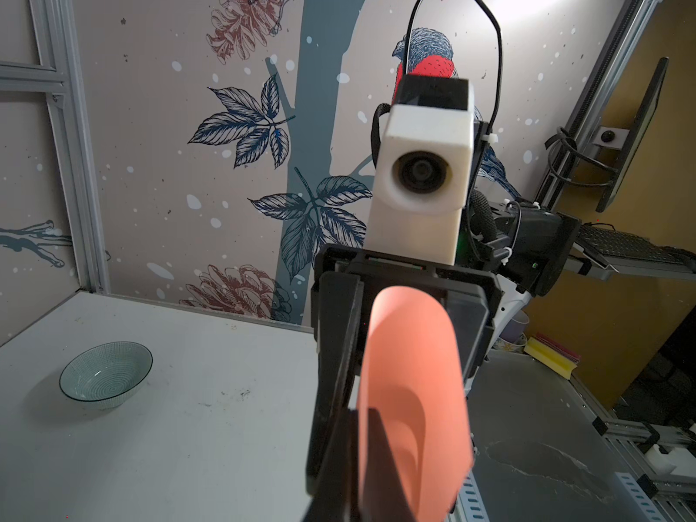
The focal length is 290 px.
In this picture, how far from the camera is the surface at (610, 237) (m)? 0.630
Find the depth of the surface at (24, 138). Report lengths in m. 0.568
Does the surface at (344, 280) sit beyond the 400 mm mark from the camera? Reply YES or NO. NO
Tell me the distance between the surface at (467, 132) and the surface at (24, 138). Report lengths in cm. 80.8
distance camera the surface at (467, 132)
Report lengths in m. 0.096
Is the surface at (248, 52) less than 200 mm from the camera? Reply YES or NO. NO
